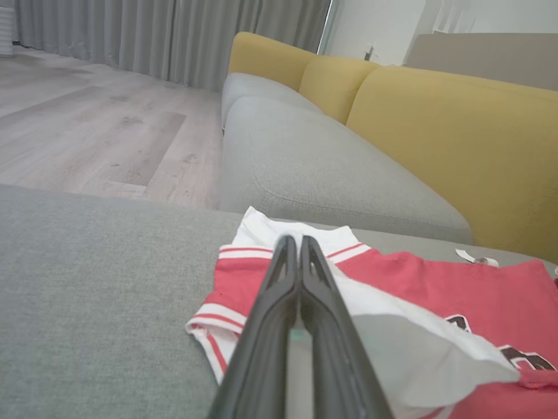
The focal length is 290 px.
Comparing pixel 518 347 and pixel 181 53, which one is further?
pixel 181 53

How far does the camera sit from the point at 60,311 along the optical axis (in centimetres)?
16.8

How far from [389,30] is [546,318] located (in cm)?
208.9

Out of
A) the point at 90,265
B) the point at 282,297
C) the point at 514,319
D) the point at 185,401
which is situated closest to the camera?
the point at 282,297

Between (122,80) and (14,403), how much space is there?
3.08 m

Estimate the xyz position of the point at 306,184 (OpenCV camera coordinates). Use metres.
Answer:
(0.054, -0.048, 0.550)

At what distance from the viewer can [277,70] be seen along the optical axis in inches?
99.94

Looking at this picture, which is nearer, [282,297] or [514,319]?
[282,297]

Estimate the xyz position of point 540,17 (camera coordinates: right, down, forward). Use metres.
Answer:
(1.161, -0.858, 1.157)

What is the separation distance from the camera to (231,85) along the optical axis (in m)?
1.93

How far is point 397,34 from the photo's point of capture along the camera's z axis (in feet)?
5.74

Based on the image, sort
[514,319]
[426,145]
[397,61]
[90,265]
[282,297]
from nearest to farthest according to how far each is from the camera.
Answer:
[282,297], [90,265], [514,319], [426,145], [397,61]

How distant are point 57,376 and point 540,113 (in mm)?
894

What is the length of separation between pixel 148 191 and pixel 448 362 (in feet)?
3.63

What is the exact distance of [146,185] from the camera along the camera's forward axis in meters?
1.10

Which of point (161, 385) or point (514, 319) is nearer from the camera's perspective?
point (161, 385)

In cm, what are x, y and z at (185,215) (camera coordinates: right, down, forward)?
(-9.8, 0.7, 30.4)

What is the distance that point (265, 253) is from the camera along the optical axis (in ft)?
0.77

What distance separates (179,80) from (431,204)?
131.04 inches

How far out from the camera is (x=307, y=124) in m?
1.02

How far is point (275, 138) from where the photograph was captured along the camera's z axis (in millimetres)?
762

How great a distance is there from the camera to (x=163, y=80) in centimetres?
321.1

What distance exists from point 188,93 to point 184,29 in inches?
30.08
